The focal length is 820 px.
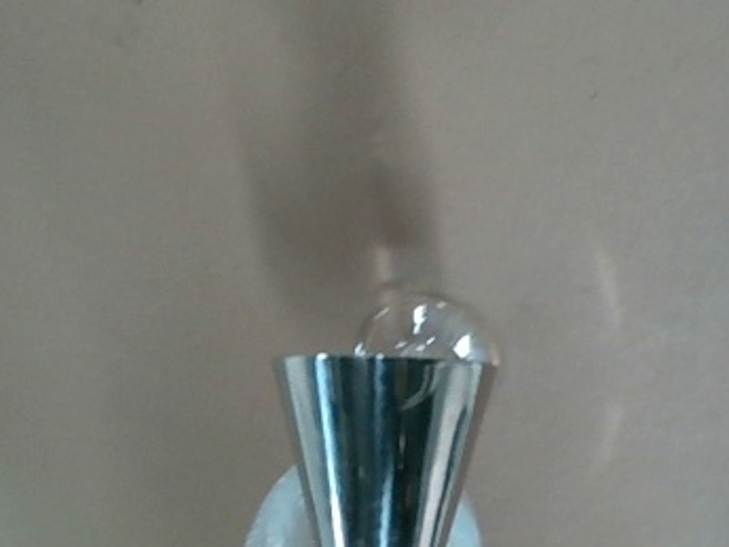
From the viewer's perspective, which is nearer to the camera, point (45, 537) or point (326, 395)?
point (326, 395)

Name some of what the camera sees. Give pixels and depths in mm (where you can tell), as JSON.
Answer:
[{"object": "silver double-cone jigger", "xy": [383, 444], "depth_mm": 131}, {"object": "glass", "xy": [427, 322]}]

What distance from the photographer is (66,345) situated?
17.06 inches

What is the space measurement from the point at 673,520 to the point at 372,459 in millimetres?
318

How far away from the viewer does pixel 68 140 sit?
0.39 metres

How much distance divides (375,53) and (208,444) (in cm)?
22.2

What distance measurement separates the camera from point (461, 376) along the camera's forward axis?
5.33 inches

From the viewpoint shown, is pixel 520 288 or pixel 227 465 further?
pixel 227 465

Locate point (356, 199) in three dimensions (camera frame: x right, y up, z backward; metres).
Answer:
(-0.003, 0.032, -0.369)

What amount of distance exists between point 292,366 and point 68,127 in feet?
0.94

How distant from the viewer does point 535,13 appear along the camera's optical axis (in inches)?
12.74

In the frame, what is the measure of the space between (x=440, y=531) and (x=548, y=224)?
9.32 inches

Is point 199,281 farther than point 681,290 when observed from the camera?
Yes

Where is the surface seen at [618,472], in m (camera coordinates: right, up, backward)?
(0.126, -0.098, -0.390)

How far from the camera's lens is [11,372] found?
1.469ft

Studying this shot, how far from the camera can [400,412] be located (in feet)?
0.43

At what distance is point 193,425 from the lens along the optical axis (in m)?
0.44

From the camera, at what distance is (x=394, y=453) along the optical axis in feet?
0.43
